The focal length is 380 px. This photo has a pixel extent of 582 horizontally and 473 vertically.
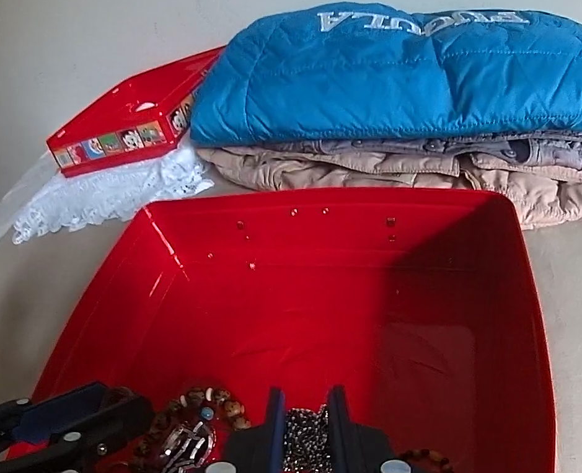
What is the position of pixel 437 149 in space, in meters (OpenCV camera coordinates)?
(0.123, -0.078, 0.304)

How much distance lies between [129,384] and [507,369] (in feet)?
0.779

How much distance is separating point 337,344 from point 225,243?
0.374 ft

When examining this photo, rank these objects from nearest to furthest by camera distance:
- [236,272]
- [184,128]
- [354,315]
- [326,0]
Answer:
[354,315] < [236,272] < [184,128] < [326,0]

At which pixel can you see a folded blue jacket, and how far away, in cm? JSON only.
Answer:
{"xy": [430, 70], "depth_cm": 27.8}

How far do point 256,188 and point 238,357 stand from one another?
6.99 inches

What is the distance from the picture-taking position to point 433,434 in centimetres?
16.6

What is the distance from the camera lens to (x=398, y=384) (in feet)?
0.635

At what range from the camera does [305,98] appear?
312mm

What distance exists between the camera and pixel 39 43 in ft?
1.977

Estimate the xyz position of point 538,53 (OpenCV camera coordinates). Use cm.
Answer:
(20.1, -16.5, 24.4)

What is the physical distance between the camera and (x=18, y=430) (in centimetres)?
12.2

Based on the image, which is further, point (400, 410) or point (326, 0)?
point (326, 0)

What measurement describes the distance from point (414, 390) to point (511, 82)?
0.788ft

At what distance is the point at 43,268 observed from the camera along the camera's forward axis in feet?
1.235

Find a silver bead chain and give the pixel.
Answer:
(306,446)

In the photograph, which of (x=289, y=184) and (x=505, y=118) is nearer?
(x=505, y=118)

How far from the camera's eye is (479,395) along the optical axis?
0.174 meters

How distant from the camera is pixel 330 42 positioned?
1.089ft
